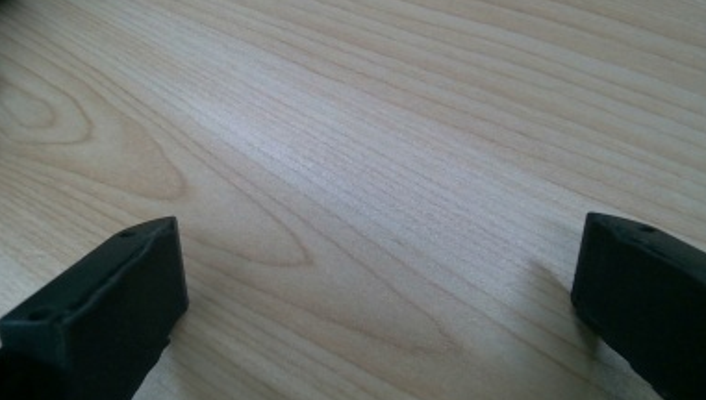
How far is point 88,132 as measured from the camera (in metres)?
0.12

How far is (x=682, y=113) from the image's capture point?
0.13 metres

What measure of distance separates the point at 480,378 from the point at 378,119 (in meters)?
0.07

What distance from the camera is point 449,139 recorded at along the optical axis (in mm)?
120

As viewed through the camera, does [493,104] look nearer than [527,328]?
No

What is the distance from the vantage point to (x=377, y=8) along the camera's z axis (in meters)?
0.14

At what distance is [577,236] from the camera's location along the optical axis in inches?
4.22

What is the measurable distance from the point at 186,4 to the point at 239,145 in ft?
0.22

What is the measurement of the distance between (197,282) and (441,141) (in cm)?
7.8

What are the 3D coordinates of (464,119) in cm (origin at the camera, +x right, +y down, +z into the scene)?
(3.4, -2.4, 12.3)

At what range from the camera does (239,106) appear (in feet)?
0.40

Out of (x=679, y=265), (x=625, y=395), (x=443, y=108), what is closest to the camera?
(x=679, y=265)

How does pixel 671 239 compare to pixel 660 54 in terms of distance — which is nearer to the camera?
pixel 671 239

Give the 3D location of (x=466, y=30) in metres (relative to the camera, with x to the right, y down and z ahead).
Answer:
(0.039, -0.059, 0.140)

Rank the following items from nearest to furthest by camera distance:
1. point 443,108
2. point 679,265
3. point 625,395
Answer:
point 679,265
point 625,395
point 443,108

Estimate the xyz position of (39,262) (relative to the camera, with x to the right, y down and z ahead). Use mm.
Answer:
(-80, 16, 100)

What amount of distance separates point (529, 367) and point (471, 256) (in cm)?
2.8

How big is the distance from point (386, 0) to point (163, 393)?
0.14 meters

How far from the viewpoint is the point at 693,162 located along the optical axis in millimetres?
118

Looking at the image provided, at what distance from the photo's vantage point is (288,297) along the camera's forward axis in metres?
0.10

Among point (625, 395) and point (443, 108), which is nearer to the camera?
point (625, 395)

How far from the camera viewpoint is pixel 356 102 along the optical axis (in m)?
0.12
